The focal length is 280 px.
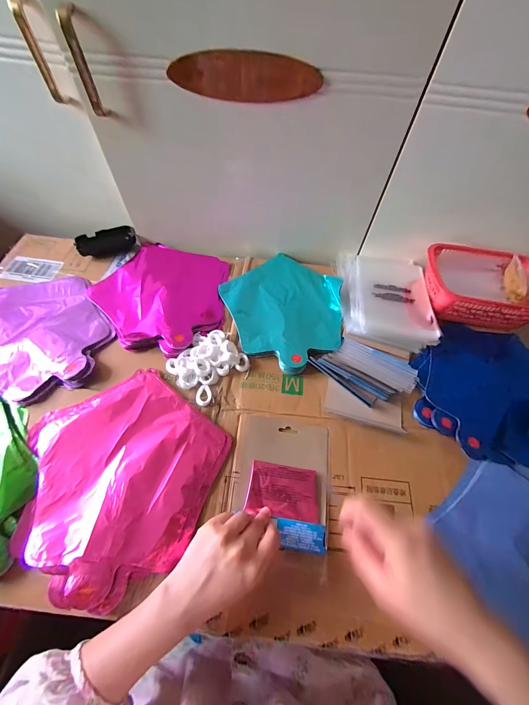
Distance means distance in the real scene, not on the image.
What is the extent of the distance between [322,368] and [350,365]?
0.04 m

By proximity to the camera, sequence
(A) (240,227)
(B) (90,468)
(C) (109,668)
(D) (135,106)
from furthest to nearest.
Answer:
(A) (240,227), (D) (135,106), (B) (90,468), (C) (109,668)

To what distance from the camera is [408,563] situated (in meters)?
0.22

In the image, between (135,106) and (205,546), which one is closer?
(205,546)

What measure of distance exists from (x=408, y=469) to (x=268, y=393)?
22.1 cm

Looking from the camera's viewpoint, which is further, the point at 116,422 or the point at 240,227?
the point at 240,227

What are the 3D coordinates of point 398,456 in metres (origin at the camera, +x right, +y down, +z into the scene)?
(0.189, 0.147, 0.402)

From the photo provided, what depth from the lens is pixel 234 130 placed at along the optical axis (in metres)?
0.56

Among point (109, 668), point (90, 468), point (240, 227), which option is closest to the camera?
point (109, 668)

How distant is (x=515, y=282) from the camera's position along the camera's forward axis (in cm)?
49.2

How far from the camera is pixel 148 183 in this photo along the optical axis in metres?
0.51

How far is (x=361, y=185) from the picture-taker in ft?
2.05

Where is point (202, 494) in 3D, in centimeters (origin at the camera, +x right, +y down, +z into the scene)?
(-7.9, 18.1, 36.3)

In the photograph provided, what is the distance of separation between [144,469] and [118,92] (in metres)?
0.51

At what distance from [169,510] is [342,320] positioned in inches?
15.30

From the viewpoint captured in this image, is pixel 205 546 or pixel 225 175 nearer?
pixel 205 546

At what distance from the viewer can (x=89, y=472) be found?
0.37 m

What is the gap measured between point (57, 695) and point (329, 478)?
1.049 feet

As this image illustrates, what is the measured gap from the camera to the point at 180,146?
1.684 ft

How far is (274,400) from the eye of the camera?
435 millimetres

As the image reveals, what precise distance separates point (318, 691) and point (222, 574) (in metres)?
0.28

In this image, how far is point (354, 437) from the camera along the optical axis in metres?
0.41

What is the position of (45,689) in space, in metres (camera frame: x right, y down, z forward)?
(-0.180, 0.277, 0.234)
